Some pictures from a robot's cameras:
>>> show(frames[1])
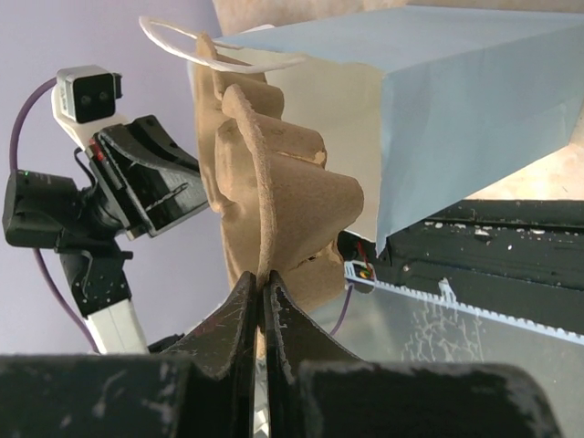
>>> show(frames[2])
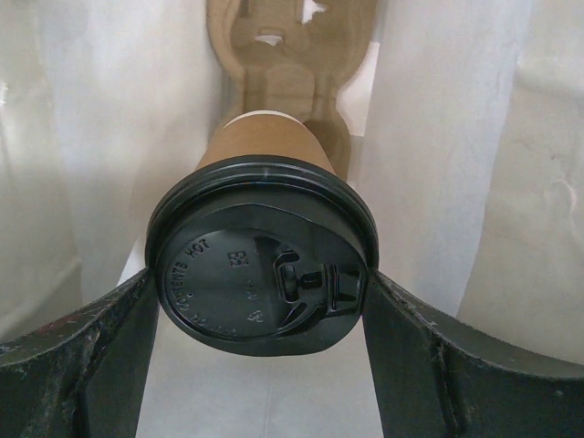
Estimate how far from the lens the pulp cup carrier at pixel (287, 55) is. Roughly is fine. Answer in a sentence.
The pulp cup carrier at pixel (287, 55) is at a depth of 23 cm.
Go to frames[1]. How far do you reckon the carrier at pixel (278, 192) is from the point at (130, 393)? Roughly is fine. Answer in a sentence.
A string stretched from the carrier at pixel (278, 192) to the point at (130, 393) would measure 11 cm.
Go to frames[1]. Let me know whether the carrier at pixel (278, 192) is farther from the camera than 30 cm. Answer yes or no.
no
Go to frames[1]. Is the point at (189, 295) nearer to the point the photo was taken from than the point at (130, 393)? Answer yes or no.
no
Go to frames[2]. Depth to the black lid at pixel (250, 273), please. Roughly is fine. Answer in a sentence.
The camera sees the black lid at pixel (250, 273) at a depth of 13 cm.
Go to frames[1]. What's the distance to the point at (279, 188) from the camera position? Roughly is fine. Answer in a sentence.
Looking through the camera, the point at (279, 188) is about 14 cm away.
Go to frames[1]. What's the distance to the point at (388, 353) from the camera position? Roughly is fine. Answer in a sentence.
The camera depth at the point at (388, 353) is 73 cm.
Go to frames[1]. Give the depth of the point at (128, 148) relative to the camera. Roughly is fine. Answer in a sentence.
The camera depth at the point at (128, 148) is 32 cm.
